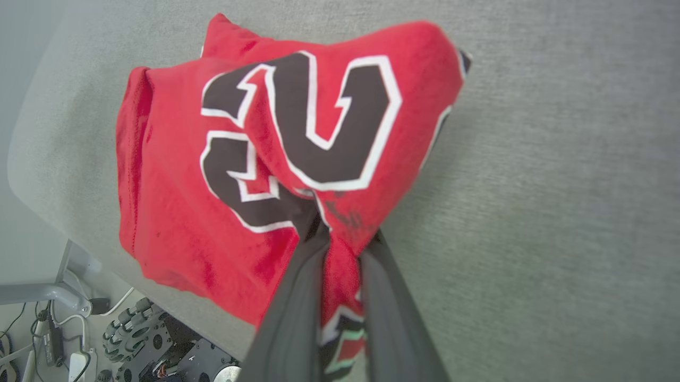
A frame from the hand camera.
From the camera, how far is pixel (553, 21)? Use metres. Round it. Leave out the unit.
0.12
What's the depth to pixel (91, 109)? Use metres. Round it. Leave out the unit.
0.27
I'd like the distance from the camera to pixel (146, 328). Use metres. Round it. Leave out the unit.
0.48
Camera-to-pixel (487, 104) range? Use metres. Round it. Leave out the unit.
0.12
From this vantage point, how far off is pixel (461, 358)? Use metres. Round it. Leave out the unit.
0.12
So how far away from us is pixel (610, 19) in this picture? Use metres. Round it. Leave out the unit.
0.11
What's the camera's distance to pixel (121, 327)? Use metres. Round it. Leave out the unit.
0.45
